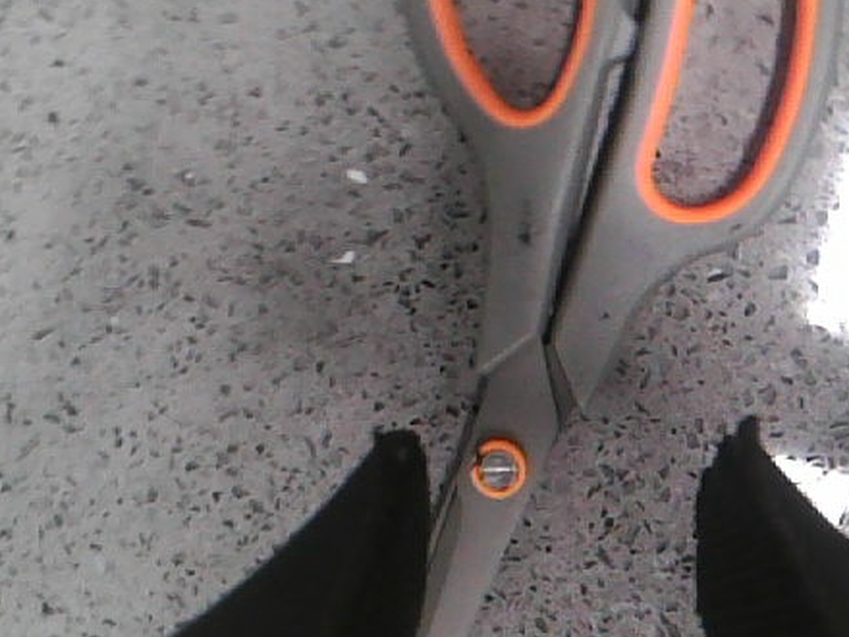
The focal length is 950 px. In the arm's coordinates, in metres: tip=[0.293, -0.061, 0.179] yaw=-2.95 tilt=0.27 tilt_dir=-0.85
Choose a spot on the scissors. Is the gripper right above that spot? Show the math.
Scissors: pixel (587, 232)
Going straight down, the gripper lands at: (602, 377)
Gap right in the picture ≈ -0.004 m
Gap up in the picture ≈ 0.026 m
Picture right, in the arm's axes = (cos(yaw), sin(yaw)) = (cos(-2.95), sin(-2.95)) = (-0.982, -0.190)
Picture up, in the arm's axes = (-sin(yaw), cos(yaw)) = (0.190, -0.982)
Move = gap right * picture right + gap up * picture up = -0.004 * (-0.982, -0.190) + 0.026 * (0.190, -0.982) = (0.009, -0.025) m
New position = tip + move = (0.293, -0.061) + (0.009, -0.025) = (0.302, -0.086) m
Distance to move = sqrt(0.009^2 + (-0.025)^2) = 0.027 m
Lined up (within 0.02 m)? 0.027 >= 0.02, so no
